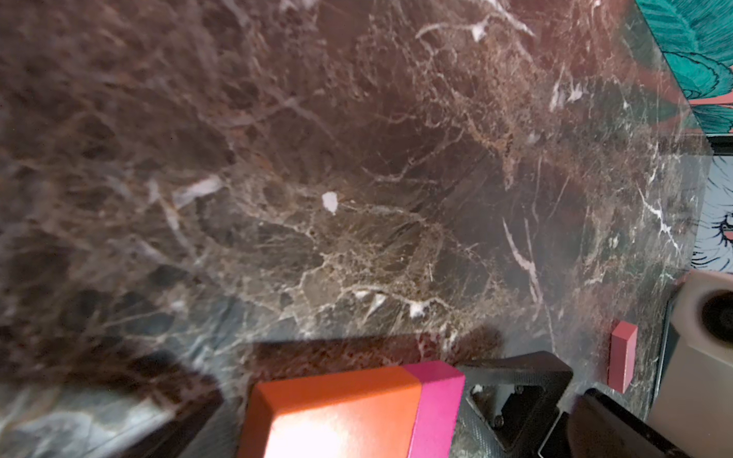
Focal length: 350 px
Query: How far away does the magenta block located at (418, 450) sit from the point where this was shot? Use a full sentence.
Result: In camera coordinates, the magenta block located at (418, 450) has a depth of 0.137 m.
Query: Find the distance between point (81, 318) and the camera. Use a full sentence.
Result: Relative to the camera, point (81, 318) sits at a depth of 0.081 m.
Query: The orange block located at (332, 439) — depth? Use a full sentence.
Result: In camera coordinates, the orange block located at (332, 439) has a depth of 0.110 m.
